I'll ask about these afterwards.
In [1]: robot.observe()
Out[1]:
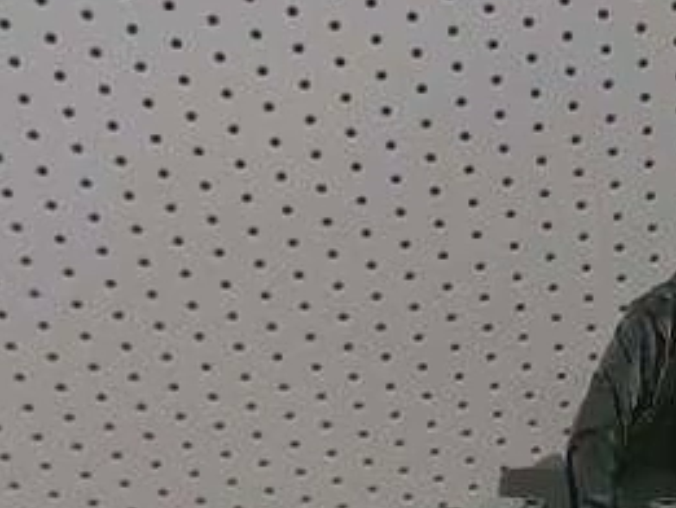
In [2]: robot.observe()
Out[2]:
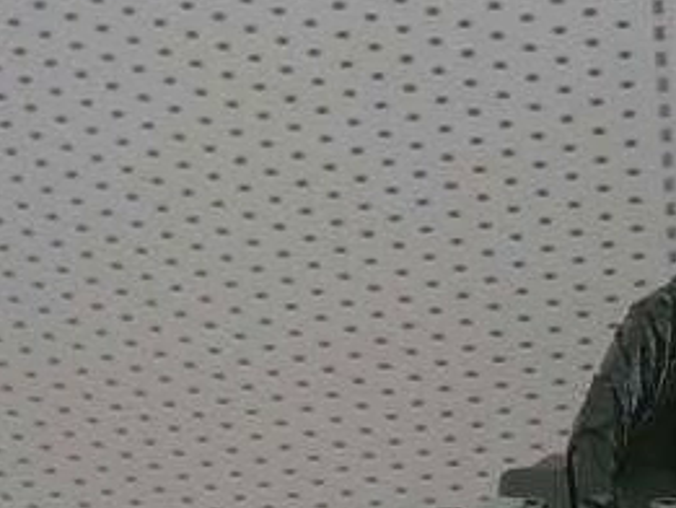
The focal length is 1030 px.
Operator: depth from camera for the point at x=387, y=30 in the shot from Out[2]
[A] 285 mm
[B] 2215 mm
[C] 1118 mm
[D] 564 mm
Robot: D
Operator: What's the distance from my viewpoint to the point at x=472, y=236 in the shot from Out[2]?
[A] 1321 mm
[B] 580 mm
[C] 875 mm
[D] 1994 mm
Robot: B
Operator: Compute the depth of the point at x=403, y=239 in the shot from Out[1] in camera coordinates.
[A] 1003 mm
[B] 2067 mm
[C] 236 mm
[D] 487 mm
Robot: D
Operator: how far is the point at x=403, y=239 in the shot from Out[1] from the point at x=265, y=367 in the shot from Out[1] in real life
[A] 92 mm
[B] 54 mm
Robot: A
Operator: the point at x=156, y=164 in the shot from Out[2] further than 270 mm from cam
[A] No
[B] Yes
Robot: B
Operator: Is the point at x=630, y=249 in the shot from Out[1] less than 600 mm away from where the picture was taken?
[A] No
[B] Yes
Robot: B
